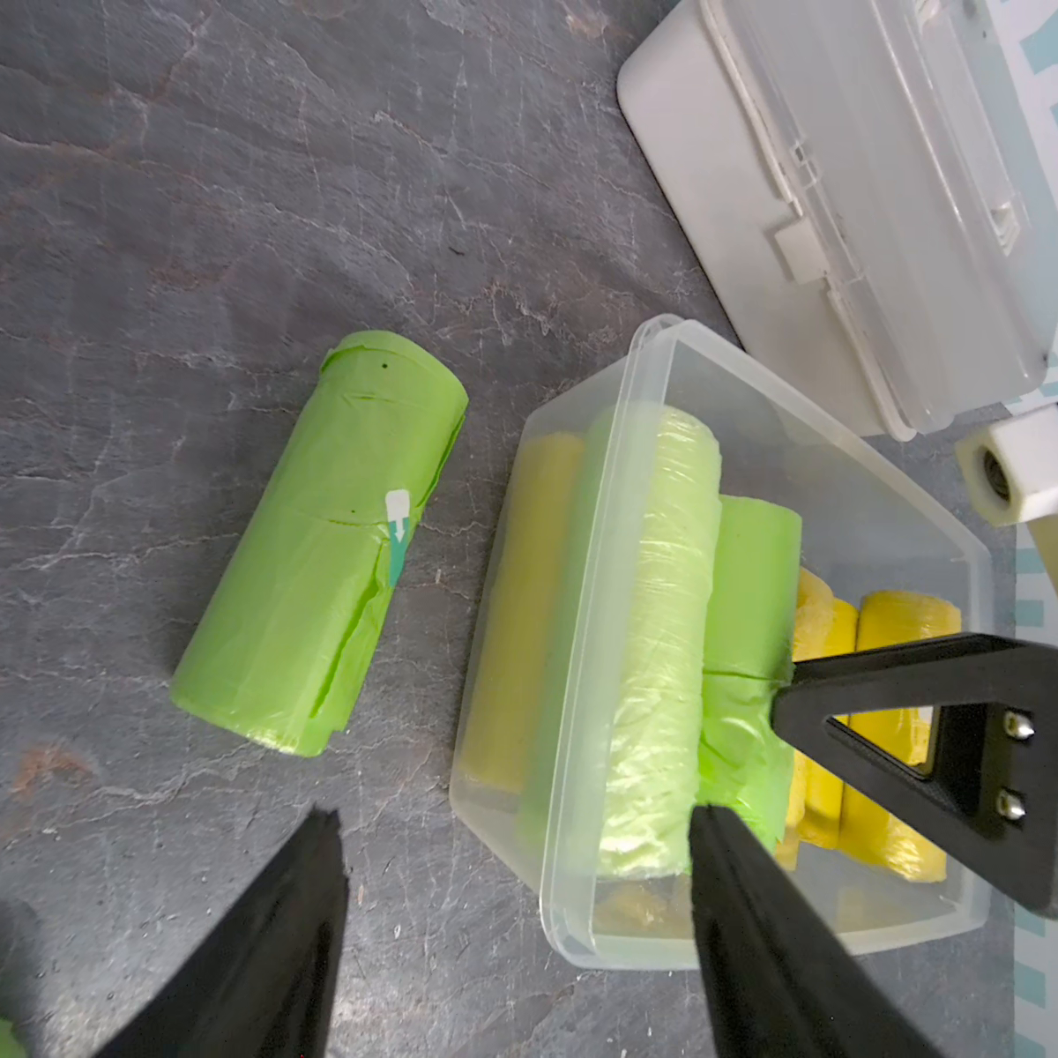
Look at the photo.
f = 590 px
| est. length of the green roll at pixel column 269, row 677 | 0.122 metres |
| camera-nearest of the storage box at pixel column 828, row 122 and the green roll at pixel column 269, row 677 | the green roll |
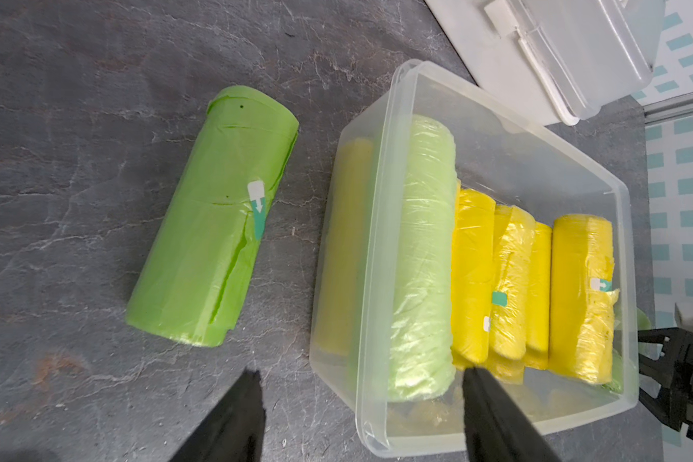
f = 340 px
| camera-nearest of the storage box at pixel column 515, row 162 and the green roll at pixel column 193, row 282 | the green roll |
